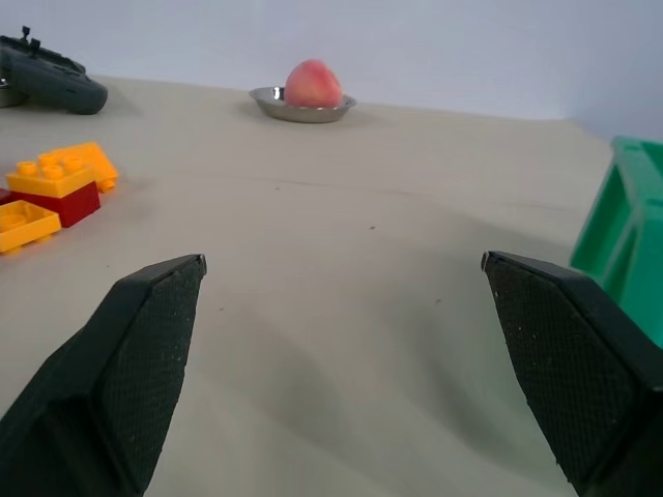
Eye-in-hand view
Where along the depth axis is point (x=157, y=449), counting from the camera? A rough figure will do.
7 cm
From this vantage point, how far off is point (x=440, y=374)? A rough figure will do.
17 cm
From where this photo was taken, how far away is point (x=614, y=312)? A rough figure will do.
7 cm
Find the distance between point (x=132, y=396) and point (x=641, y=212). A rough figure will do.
16 cm
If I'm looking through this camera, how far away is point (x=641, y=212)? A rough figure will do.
13 cm
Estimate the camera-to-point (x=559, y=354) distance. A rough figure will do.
7 cm
